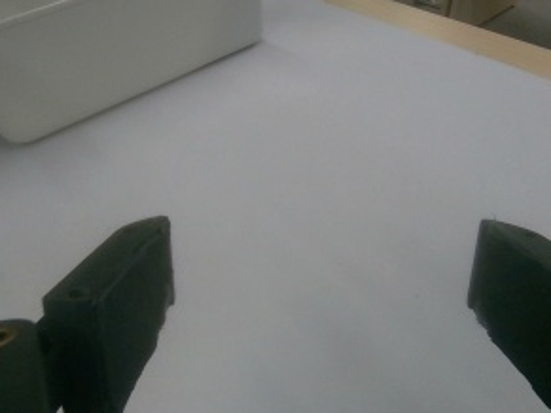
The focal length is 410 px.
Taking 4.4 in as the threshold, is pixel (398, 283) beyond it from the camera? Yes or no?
yes
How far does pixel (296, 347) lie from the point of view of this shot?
0.205 m
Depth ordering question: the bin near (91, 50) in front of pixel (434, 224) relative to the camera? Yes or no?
no
